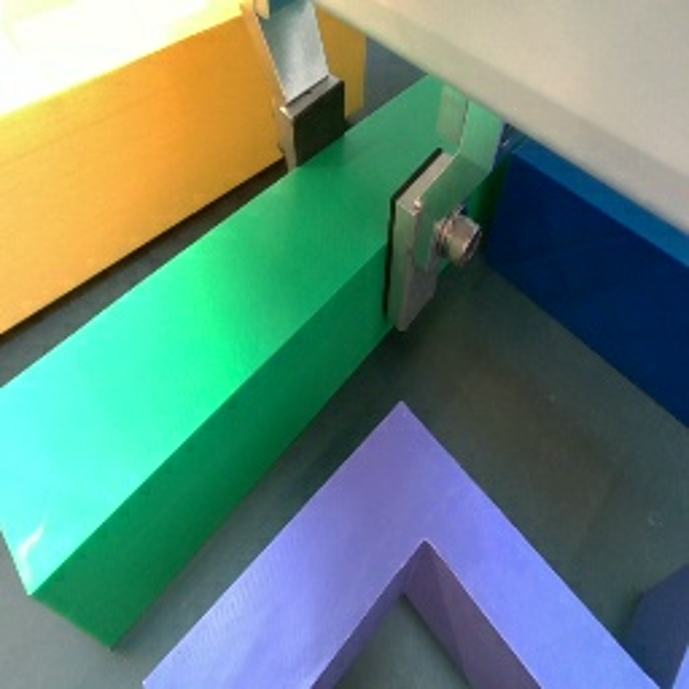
How far away from the viewer does the spot at pixel (429, 211) sit in centimeters? Answer: It's 12.1 cm away.
i need the depth for the spot at pixel (238, 316)
[centimeters] Answer: The depth is 11.5 cm.
Which is more close to camera, the spot at pixel (574, 456) or the spot at pixel (130, 617)? Answer: The spot at pixel (130, 617), by the look of it.
distance from the spot at pixel (378, 294) to the spot at pixel (238, 316) in centimeters? Answer: Somewhere around 4.9 cm.
